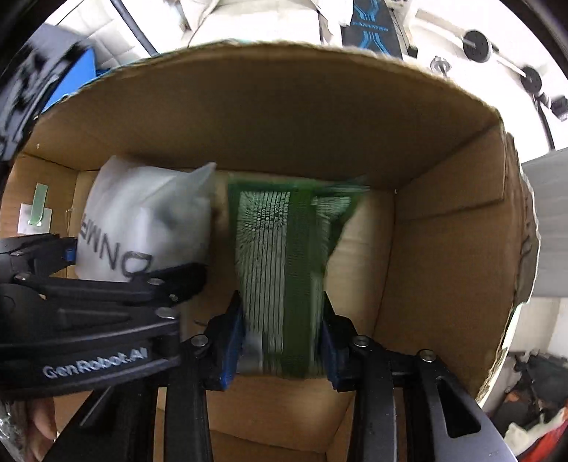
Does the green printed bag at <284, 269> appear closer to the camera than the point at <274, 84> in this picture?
no
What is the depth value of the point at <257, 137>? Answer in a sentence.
Relative to the camera, the point at <257, 137> sits at a depth of 11.0 cm.
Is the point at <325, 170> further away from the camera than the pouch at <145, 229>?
yes
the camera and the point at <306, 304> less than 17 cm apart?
yes
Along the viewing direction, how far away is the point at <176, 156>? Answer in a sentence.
From the viewpoint of this photo, the point at <176, 156> is 13.9 cm away.
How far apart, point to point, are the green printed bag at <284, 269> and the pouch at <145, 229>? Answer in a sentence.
The distance separating the green printed bag at <284, 269> and the pouch at <145, 229> is roughly 7.5 cm.
